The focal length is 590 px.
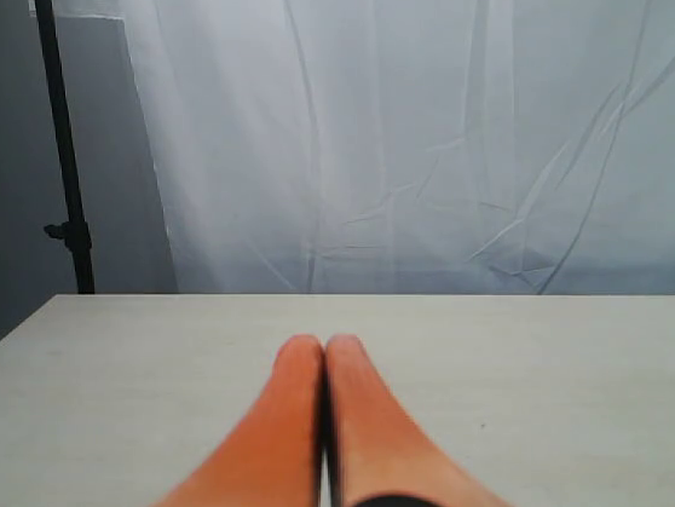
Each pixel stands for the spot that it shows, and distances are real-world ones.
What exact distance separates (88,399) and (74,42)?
432mm

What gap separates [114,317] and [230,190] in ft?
0.679

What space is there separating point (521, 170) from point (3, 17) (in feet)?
2.183

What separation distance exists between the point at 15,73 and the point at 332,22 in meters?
0.426

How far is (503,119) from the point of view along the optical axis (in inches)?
26.83

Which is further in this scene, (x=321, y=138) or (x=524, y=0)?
(x=321, y=138)

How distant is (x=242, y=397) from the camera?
0.525 meters

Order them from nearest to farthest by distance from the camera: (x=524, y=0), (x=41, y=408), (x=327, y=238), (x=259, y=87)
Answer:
(x=41, y=408) → (x=524, y=0) → (x=259, y=87) → (x=327, y=238)

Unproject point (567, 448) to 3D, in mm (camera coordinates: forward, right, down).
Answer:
(456, 169, 142)

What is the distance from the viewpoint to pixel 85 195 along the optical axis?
2.558ft

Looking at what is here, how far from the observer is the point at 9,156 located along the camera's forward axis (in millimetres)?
806

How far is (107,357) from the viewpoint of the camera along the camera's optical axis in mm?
594

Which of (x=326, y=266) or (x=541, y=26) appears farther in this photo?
(x=326, y=266)

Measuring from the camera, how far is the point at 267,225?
2.518 ft

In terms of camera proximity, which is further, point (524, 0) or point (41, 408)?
point (524, 0)

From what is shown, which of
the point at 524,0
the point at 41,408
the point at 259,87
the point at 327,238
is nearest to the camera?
the point at 41,408

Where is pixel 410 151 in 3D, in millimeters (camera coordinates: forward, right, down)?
(706, 87, -121)

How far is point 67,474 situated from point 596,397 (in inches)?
16.54

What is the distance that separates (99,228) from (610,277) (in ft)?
2.166

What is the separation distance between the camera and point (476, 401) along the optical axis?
1.679 feet

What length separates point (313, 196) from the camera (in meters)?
0.743

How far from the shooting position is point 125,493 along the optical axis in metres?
0.427

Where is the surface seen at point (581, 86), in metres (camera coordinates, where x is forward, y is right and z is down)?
(0.660, 0.267, -0.183)
